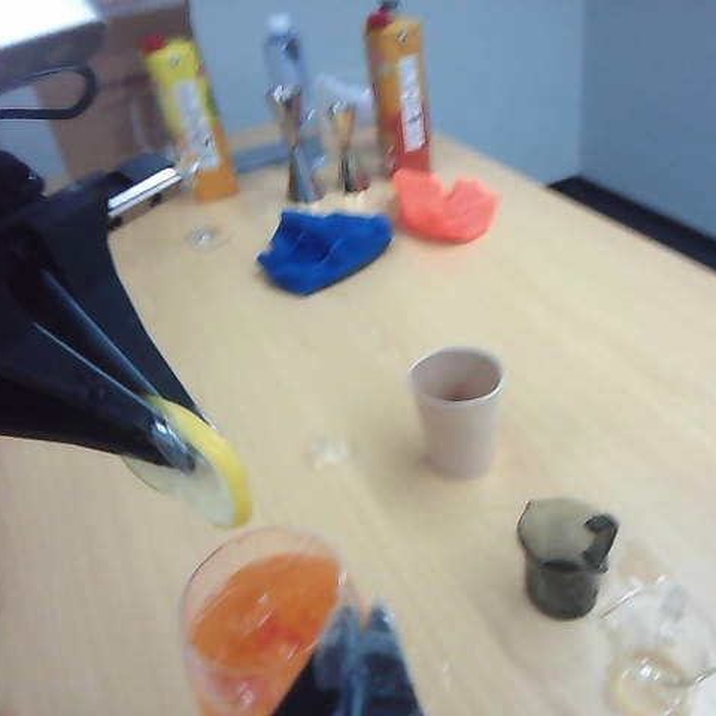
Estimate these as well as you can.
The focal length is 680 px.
* **jaw tip to the goblet near column 260, row 613 distance:** 20 centimeters
